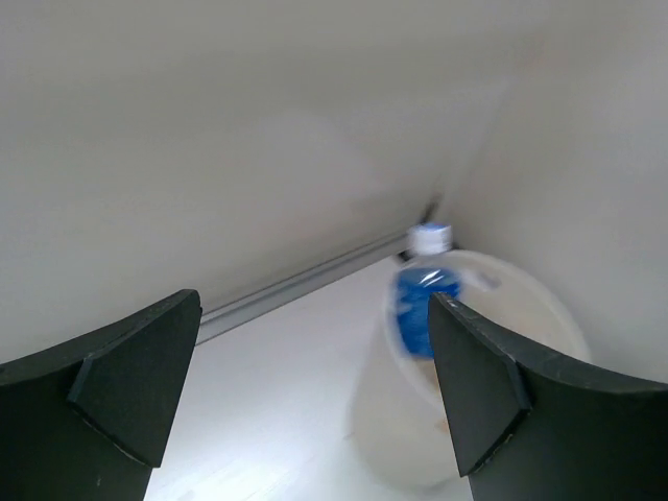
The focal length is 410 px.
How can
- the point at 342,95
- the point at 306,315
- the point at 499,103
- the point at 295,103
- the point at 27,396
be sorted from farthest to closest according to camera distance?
the point at 499,103 > the point at 306,315 > the point at 342,95 > the point at 295,103 > the point at 27,396

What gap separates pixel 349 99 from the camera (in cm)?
48.8

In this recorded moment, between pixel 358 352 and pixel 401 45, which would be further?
pixel 358 352

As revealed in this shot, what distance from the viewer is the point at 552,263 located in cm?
72.7

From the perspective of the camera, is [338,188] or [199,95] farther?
[338,188]

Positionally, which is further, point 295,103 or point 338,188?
point 338,188

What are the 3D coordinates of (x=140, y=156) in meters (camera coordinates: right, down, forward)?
(-0.175, -0.093, 0.384)

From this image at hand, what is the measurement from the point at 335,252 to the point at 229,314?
218mm

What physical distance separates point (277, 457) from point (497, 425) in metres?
0.471

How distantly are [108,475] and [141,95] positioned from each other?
334 mm

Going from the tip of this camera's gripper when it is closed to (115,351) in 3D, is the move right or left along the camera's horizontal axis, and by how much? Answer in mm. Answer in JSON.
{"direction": "left", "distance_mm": 43}

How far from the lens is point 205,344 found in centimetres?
57.8

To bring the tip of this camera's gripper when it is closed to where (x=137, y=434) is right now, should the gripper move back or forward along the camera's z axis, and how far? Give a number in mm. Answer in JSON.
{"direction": "back", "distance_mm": 46}

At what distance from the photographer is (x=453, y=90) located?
590mm

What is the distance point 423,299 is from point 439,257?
7.6 cm

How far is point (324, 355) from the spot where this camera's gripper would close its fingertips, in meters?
0.468

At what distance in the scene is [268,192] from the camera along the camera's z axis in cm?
52.0

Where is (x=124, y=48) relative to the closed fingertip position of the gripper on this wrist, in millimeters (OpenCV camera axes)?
(-151, -176, 165)

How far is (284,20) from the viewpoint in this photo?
1.221ft

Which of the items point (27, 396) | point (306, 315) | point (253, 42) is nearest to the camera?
point (27, 396)

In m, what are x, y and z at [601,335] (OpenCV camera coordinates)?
(0.472, 0.139, 0.695)

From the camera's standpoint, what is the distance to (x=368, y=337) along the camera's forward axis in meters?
0.631

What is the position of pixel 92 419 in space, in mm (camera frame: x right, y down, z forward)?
(-49, 34, 85)

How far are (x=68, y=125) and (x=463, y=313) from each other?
1.145ft

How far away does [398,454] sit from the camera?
444 mm

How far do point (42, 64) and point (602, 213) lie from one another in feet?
2.372

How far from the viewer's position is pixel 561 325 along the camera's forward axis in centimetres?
40.5
